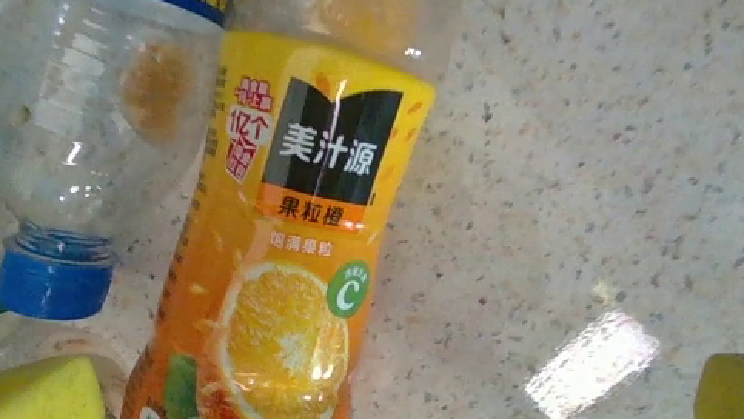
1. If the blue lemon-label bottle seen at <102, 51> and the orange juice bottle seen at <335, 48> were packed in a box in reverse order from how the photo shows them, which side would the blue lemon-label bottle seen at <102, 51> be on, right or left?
Right
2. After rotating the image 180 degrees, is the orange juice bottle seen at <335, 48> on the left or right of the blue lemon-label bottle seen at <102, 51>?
Left
